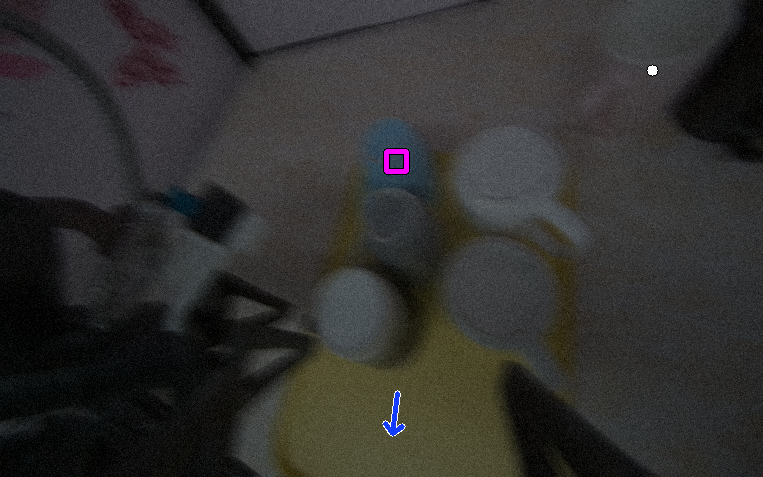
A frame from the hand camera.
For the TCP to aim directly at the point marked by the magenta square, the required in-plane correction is 3.0 centimetres right and 2.1 centimetres up.
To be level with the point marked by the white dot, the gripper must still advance 17.9 centimetres.
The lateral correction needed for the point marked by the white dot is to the right.
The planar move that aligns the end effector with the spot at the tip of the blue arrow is 2.4 centimetres right and 20.4 centimetres down.
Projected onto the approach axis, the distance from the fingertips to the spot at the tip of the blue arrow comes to 8.9 centimetres.
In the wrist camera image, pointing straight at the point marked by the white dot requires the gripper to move up.
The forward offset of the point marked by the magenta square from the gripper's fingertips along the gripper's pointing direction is 20.7 centimetres.
